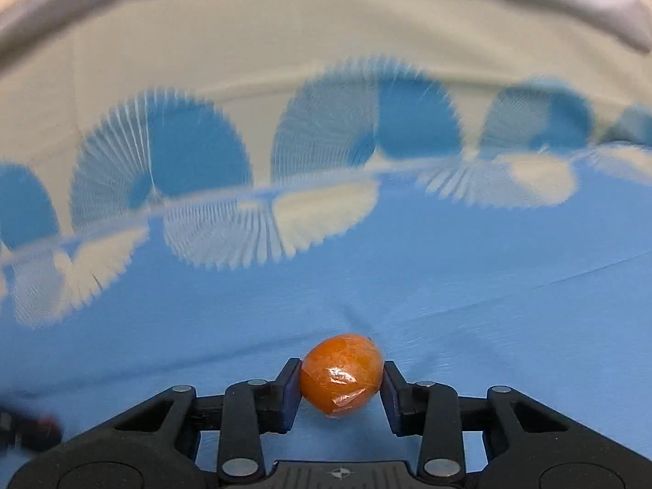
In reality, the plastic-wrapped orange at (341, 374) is 1.4 inches wide.
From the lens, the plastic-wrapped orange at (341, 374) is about 5.0 inches away.
